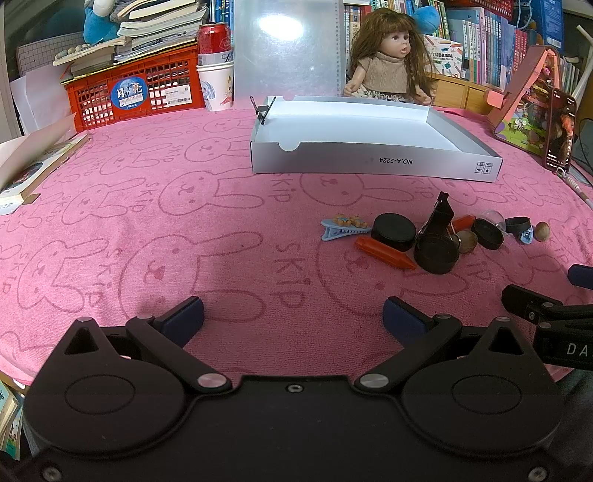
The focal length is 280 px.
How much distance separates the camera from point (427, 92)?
480 mm

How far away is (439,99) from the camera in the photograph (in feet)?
1.824

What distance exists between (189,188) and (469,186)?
31.0 centimetres

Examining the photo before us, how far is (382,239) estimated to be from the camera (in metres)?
0.191

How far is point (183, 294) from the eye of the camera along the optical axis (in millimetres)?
163

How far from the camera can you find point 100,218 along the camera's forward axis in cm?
22.4

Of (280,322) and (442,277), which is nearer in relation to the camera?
(280,322)

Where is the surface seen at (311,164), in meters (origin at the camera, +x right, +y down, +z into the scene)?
(0.016, -0.069, 0.272)

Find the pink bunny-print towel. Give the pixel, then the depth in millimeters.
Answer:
(148,223), 217 millimeters

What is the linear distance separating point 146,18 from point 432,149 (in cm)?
60.4

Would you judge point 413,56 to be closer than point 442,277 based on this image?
No

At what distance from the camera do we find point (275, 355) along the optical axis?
0.442 ft

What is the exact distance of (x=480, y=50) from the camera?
0.474 m

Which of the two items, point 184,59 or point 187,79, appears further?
point 187,79

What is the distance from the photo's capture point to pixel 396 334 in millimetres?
123

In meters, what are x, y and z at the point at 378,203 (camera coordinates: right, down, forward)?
(0.075, -0.027, 0.239)

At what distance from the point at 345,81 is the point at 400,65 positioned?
121 millimetres

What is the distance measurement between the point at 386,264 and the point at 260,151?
0.161 m
